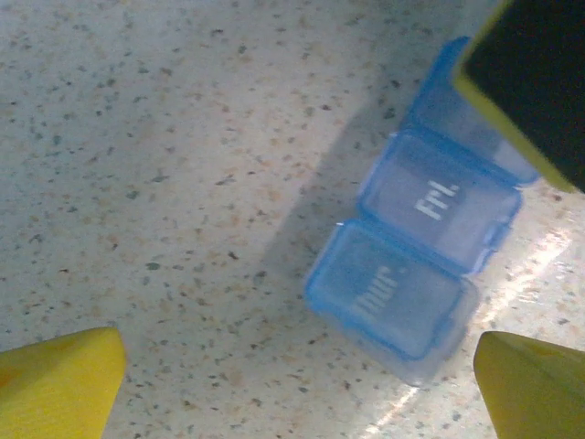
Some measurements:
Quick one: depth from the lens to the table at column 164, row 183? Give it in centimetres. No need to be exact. 13cm
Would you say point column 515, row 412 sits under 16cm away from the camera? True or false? True
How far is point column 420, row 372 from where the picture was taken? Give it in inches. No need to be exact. 5in
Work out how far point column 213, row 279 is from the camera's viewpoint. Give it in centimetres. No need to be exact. 13cm
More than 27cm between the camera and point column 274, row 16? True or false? False
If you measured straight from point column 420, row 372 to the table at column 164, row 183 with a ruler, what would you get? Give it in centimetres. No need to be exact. 11cm
